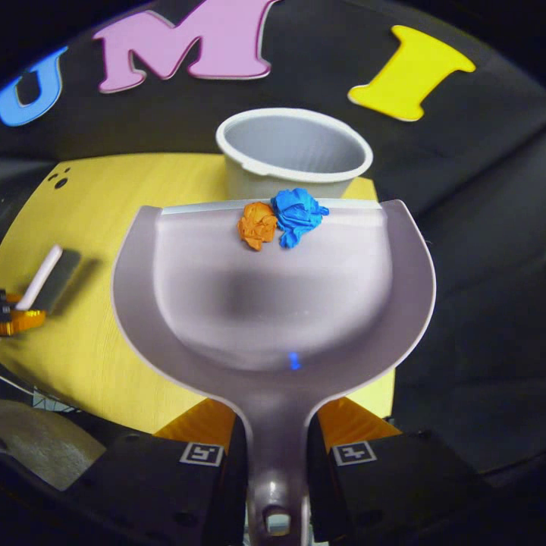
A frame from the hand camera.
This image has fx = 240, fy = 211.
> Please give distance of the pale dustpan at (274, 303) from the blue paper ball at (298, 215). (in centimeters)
~7.5 centimeters
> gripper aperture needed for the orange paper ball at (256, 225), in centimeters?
~3.0 centimeters
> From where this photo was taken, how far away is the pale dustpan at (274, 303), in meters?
~0.175 meters
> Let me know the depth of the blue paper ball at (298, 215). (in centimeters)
~17.3 centimeters
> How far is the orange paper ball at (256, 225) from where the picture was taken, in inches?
~6.9 inches
